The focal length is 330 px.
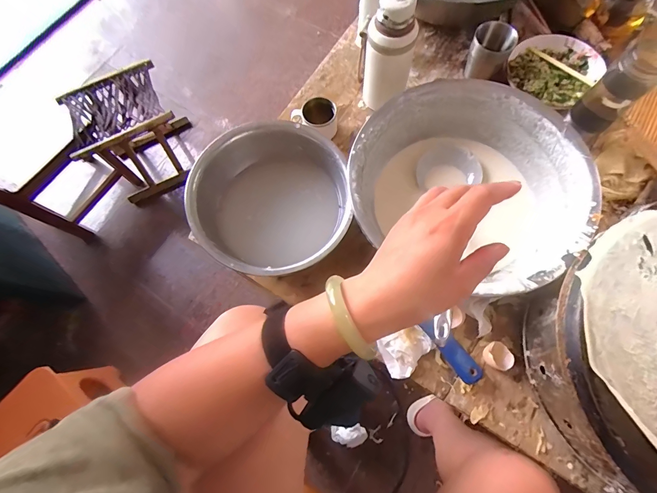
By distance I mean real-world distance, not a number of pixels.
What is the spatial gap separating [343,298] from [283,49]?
5.085 ft

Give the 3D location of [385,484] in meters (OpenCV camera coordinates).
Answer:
(0.157, 0.649, 0.887)

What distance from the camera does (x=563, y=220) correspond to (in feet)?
1.64

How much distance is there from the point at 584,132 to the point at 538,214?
17.3 centimetres

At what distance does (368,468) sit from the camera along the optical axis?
901 millimetres

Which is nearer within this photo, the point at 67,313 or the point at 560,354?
the point at 560,354

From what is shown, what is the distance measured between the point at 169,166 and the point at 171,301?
0.62 metres

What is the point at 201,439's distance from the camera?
254 millimetres

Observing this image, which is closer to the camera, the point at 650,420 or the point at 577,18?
the point at 650,420

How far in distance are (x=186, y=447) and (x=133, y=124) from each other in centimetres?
106.5

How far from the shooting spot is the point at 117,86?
1.05 metres

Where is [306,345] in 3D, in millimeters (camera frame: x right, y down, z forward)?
(-16, 73, 240)

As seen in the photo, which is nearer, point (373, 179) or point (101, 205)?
point (373, 179)

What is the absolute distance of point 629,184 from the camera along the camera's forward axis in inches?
22.38

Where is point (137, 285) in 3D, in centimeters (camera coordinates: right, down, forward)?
(-67.7, 13.9, 115.2)

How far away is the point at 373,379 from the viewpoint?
0.27 meters

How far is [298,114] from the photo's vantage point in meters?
0.62

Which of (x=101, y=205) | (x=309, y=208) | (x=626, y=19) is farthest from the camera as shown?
(x=101, y=205)

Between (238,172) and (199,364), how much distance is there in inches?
15.08

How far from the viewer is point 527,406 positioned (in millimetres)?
485

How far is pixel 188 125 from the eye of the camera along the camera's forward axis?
4.594 ft

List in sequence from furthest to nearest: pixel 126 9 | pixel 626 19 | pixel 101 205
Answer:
1. pixel 126 9
2. pixel 101 205
3. pixel 626 19

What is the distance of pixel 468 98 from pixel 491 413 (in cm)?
51.2
